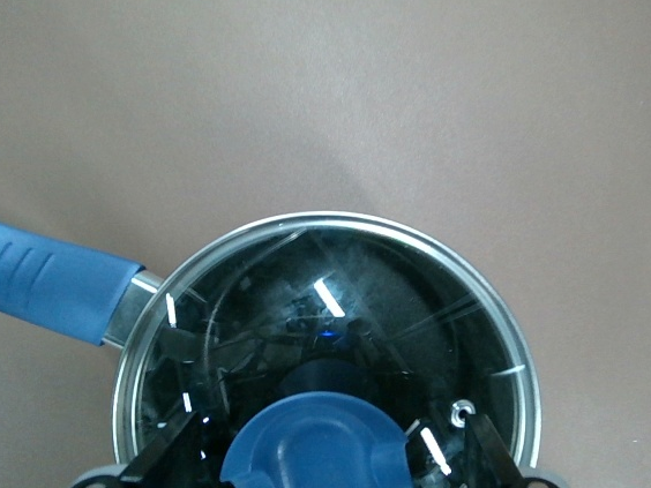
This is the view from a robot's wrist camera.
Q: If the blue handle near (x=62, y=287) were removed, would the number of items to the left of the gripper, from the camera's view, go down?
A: yes
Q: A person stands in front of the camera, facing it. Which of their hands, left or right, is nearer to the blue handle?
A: right
